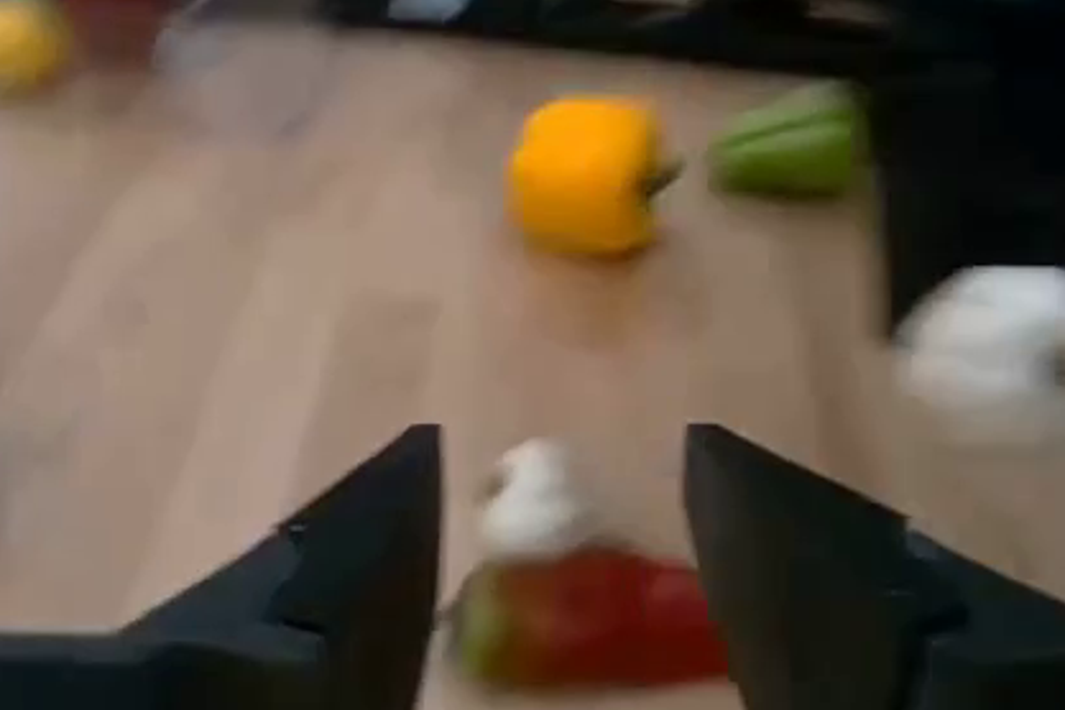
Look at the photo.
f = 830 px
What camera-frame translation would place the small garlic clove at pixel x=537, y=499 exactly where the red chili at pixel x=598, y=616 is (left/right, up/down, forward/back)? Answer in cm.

right 2.0 cm / down 3.6 cm / back 2.1 cm

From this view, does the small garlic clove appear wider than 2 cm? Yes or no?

yes

